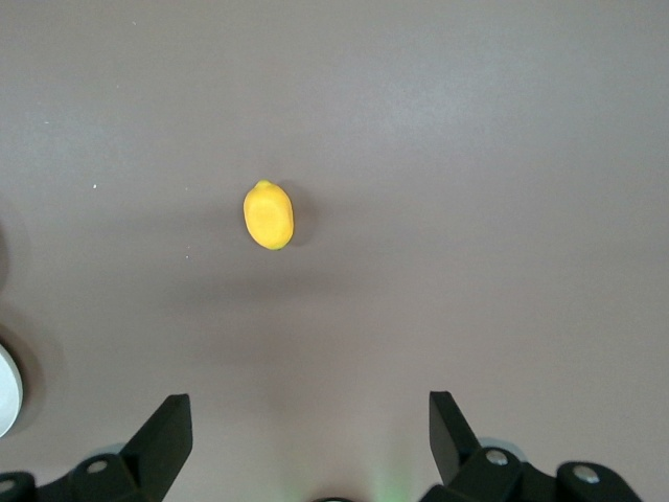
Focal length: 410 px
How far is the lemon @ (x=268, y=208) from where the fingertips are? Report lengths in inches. 14.4
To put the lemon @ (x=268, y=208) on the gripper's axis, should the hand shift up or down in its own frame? up
